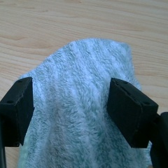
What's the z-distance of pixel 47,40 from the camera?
Around 232 millimeters.
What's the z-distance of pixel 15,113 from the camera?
Around 67 millimeters.
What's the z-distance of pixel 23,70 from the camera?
Around 187 millimeters.
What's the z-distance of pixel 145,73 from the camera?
Around 201 millimeters.
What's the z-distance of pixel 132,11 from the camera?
Around 306 millimeters.
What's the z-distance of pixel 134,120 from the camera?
Around 79 millimeters.
